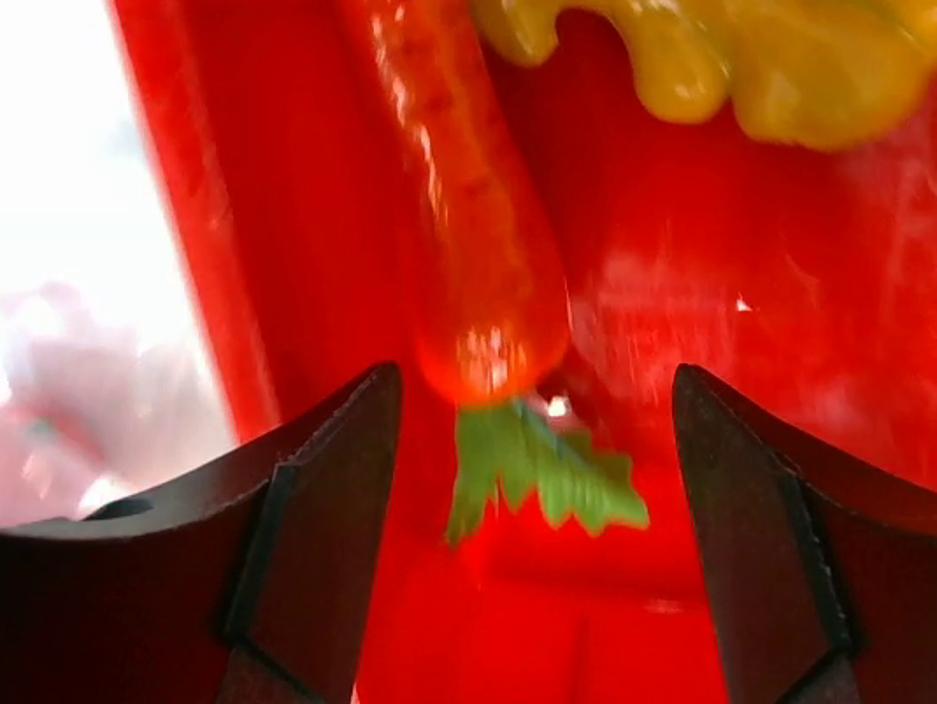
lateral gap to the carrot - left: 1.0 centimeters
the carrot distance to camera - 15.1 centimeters
